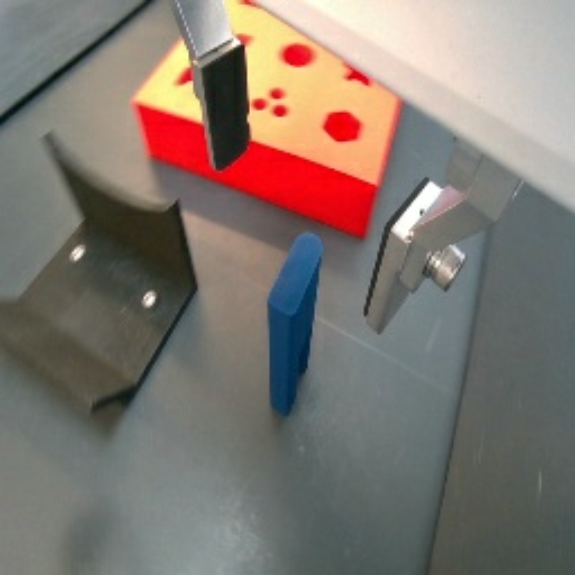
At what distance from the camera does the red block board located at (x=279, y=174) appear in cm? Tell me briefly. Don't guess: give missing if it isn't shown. Around 30.7 cm.
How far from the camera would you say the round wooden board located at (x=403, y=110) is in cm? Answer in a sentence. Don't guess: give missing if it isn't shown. missing
